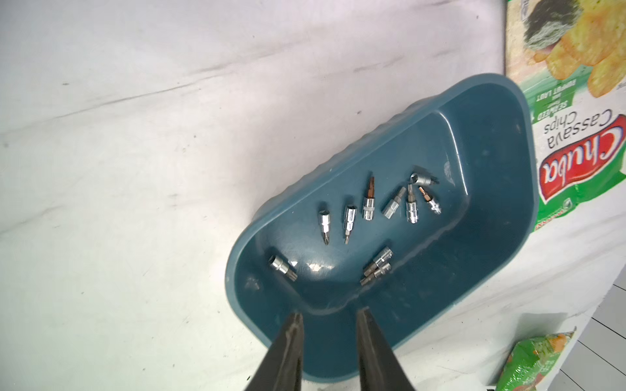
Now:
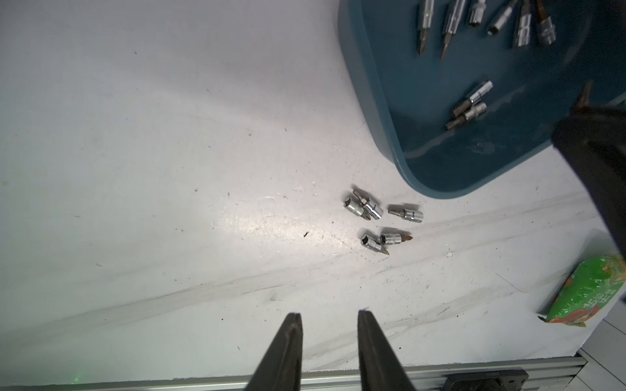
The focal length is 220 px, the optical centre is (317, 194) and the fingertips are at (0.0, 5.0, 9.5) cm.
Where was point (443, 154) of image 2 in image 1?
[360, 306]
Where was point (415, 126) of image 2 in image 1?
[334, 285]
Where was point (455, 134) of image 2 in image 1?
[370, 288]
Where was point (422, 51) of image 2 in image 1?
[325, 244]
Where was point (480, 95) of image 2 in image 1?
[383, 259]
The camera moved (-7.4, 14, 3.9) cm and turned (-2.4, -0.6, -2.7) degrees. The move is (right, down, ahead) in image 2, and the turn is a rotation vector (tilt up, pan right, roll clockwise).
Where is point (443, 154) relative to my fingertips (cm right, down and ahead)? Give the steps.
In image 1: (360, 306)
Lens distortion: small
Without the rotation = (360, 306) rotated by (2.4, 0.6, 2.7) degrees = (356, 297)
Disparity in y = 297 − 154 = 143 px
Pixels from centre = 297 − 194 = 103 px
Depth = (focal length × move down − pixels from centre × move ahead) / disparity = (220 × 14 − 103 × 3.9) / 143 = (3080 − 401.7) / 143 = 2678.3 / 143 = 18.7 cm
Right of the camera ≈ 10.7 cm
Down from the camera ≈ -3.2 cm
Offset = (right, down, depth) − fingertips = (10.7, -3.2, 18.7) − (0.0, 5.0, 9.5) = (10.7, -8.2, 9.2) cm
Would closing now pinch that exact spot? no
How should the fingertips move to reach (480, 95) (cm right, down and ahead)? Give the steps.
In image 1: (383, 259)
Lens distortion: small
Without the rotation = (383, 259) rotated by (2.4, 0.6, 2.7) degrees = (382, 252)
Disparity in y = 252 − 95 = 157 px
Pixels from centre = 252 − 194 = 58 px
Depth = (focal length × move down − pixels from centre × move ahead) / disparity = (220 × 14 − 58 × 3.9) / 157 = (3080 − 226.2) / 157 = 2853.8 / 157 = 18.2 cm
Right of the camera ≈ 13.5 cm
Down from the camera ≈ -7.8 cm
Offset = (right, down, depth) − fingertips = (13.5, -7.8, 18.2) − (0.0, 5.0, 9.5) = (13.5, -12.8, 8.7) cm
Would closing now pinch that exact spot? no
